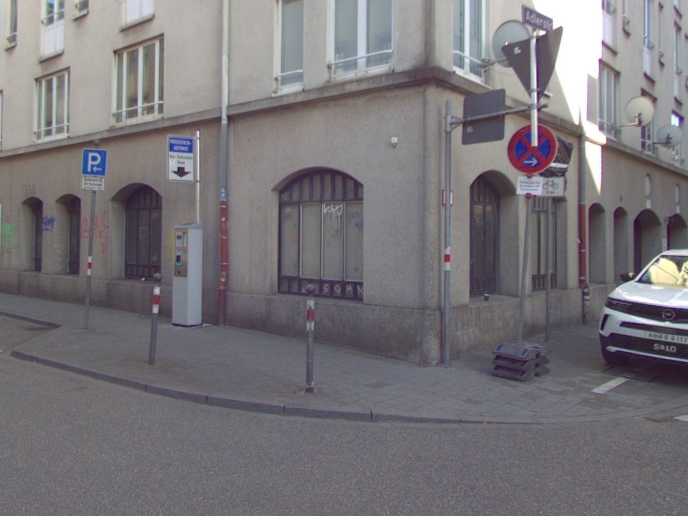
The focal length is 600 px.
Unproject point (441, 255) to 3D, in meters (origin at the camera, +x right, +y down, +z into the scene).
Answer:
(1.21, -0.04, 7.87)

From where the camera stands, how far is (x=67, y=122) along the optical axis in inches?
508

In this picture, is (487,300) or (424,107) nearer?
(424,107)

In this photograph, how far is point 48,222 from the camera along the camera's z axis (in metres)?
13.2

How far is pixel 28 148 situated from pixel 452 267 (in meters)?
10.9

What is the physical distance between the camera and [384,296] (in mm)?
8168

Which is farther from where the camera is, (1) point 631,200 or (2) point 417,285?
(1) point 631,200

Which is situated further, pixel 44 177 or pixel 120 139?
pixel 44 177

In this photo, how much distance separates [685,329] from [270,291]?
5.31 meters

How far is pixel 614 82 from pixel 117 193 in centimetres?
1115

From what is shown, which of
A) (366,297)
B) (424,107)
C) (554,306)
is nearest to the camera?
(424,107)

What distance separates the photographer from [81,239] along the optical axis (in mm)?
12352

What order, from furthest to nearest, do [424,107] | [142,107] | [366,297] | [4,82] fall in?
[4,82] → [142,107] → [366,297] → [424,107]

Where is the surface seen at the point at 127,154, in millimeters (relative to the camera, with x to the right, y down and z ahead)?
(-4288, -1993, 11425)

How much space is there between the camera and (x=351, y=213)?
873cm

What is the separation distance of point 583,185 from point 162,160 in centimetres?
801

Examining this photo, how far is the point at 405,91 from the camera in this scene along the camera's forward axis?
7.90 metres

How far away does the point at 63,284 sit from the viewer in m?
12.8

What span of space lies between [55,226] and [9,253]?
90.4 inches

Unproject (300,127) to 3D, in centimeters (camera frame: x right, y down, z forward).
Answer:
(-66, -189, 888)

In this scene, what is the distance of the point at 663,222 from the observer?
17.4 m

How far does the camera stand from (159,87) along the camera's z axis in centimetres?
1098

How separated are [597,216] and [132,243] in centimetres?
1012
